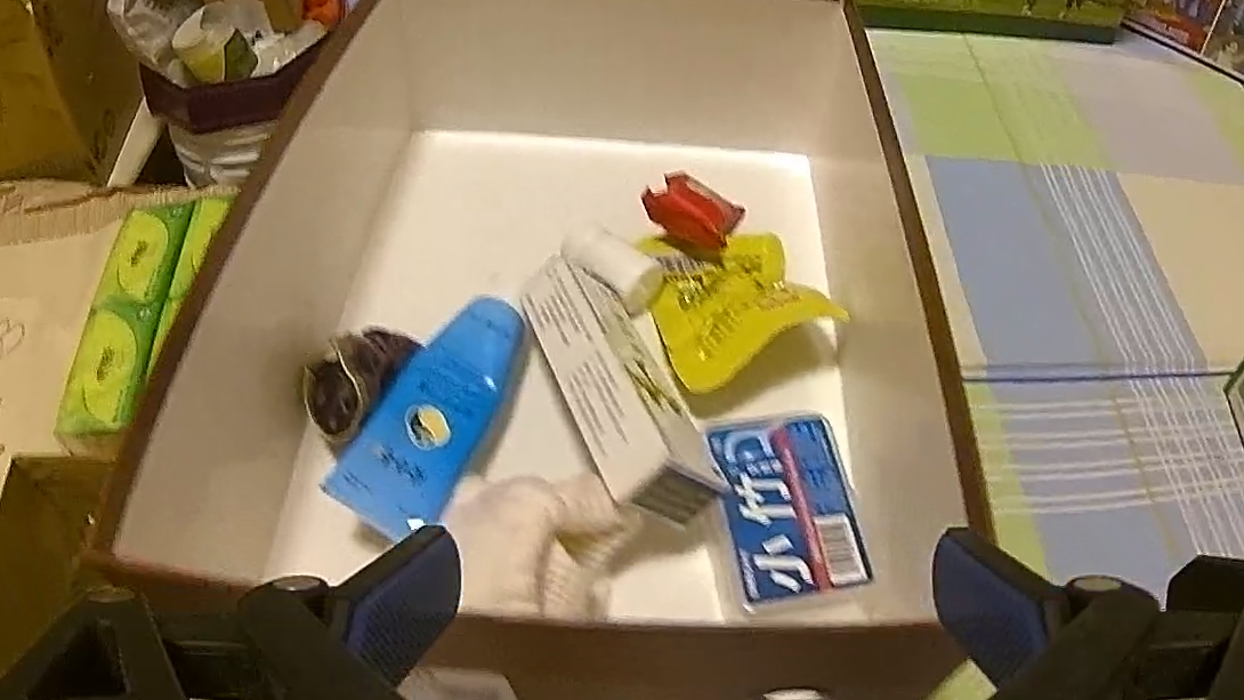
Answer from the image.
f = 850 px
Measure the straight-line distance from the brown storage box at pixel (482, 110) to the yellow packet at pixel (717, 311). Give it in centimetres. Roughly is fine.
Roughly 19 cm in a straight line.
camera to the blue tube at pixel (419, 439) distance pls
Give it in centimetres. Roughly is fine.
Roughly 30 cm from the viewpoint.
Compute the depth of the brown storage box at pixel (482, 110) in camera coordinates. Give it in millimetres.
Its depth is about 449 mm.
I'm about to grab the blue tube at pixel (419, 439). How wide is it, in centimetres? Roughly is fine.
roughly 4 cm
